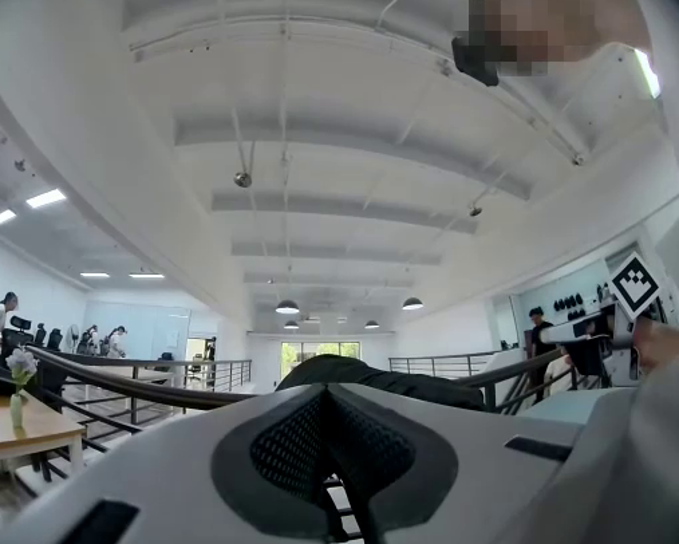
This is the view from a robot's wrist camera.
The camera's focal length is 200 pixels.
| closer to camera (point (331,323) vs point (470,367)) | Point (470,367) |
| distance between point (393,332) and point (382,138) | 5.78 m |
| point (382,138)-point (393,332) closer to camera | Point (382,138) |
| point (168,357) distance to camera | 4.11 m |
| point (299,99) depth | 1.84 m |
